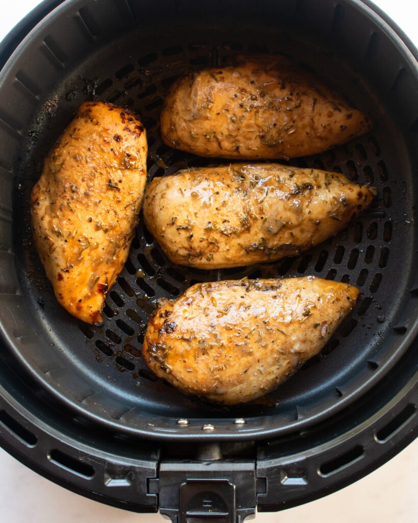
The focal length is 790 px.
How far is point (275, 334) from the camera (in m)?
0.467
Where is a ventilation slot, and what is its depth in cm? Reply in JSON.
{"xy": [71, 464], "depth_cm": 44.3}
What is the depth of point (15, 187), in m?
0.498
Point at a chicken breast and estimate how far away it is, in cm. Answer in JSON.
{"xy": [248, 212], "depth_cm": 48.1}
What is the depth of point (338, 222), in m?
0.493
